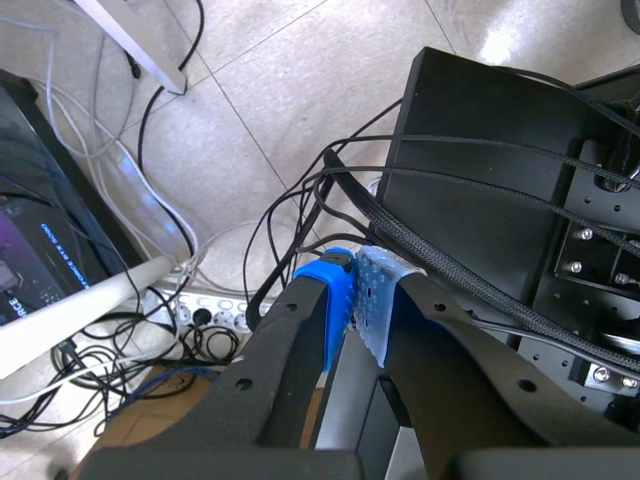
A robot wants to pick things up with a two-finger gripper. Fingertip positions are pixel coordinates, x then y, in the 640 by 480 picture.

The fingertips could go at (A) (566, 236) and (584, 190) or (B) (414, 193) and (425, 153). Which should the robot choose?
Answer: B

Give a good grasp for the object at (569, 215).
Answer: [[456, 197], [468, 164]]

